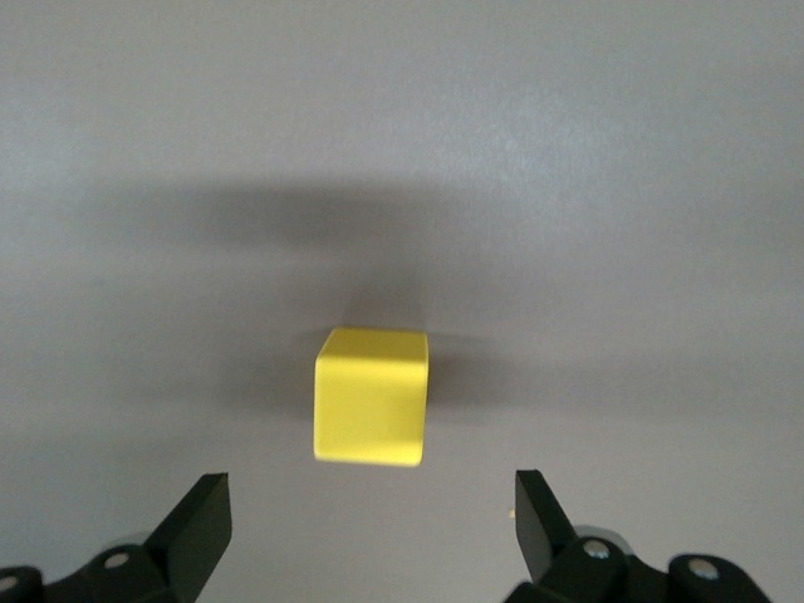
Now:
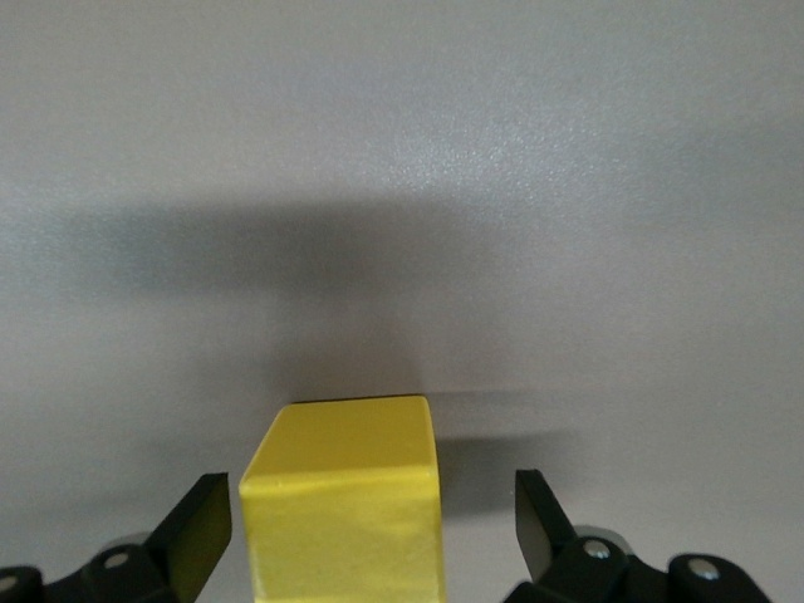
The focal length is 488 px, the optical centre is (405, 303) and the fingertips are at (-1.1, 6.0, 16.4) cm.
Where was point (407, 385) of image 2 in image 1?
[417, 323]
